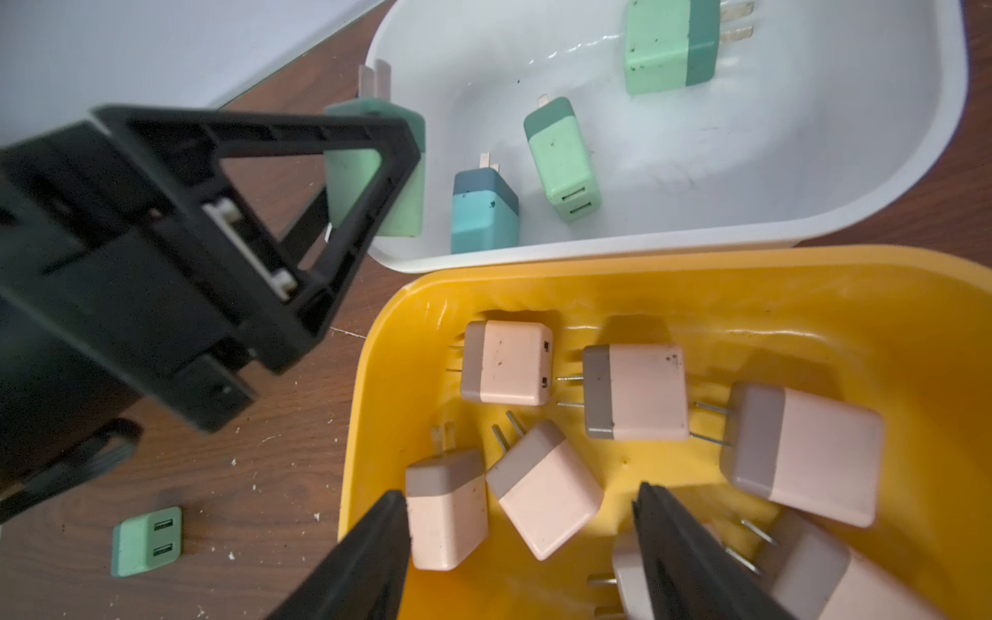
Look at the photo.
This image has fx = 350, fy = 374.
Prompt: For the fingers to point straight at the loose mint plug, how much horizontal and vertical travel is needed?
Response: Move 30.4 centimeters left and 20.1 centimeters down.

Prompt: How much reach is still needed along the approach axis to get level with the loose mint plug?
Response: 11.3 centimeters forward.

